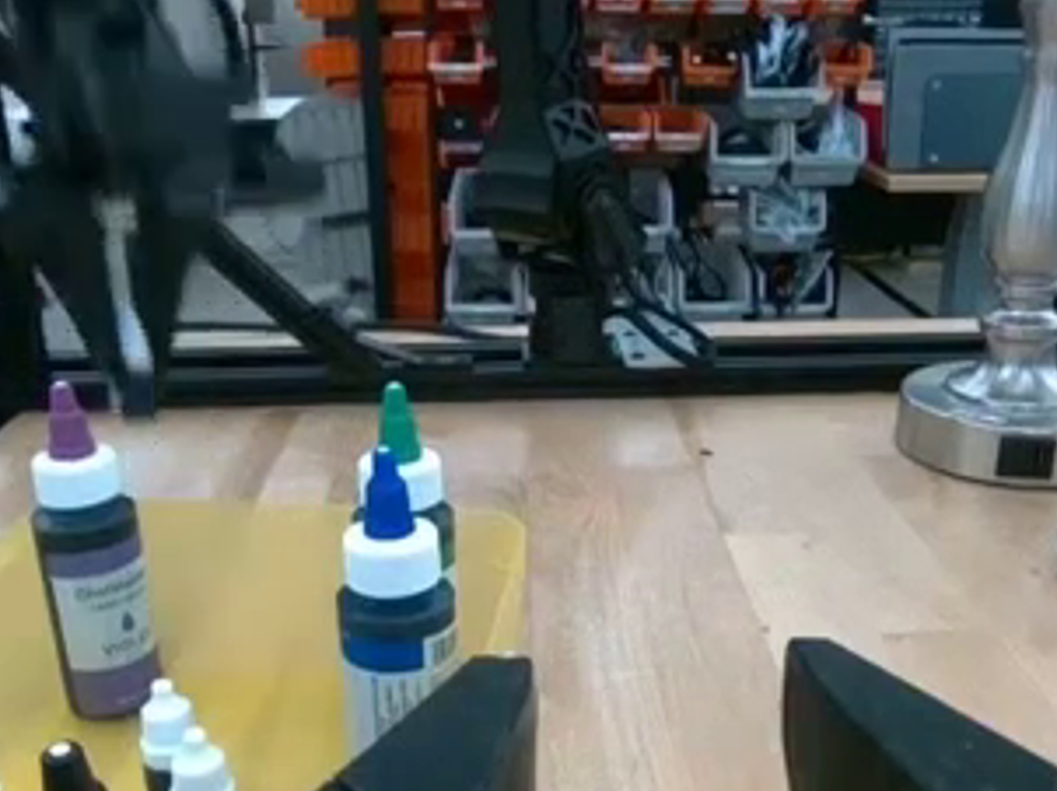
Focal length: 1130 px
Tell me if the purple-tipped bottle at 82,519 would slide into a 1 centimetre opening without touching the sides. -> no
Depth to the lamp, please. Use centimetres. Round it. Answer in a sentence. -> I'd estimate 59 centimetres.
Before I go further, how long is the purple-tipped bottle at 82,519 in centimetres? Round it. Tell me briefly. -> About 12 centimetres.
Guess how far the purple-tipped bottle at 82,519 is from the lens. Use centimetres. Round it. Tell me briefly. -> Somewhere near 37 centimetres.
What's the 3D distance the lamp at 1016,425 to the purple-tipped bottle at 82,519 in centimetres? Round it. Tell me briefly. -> About 45 centimetres.
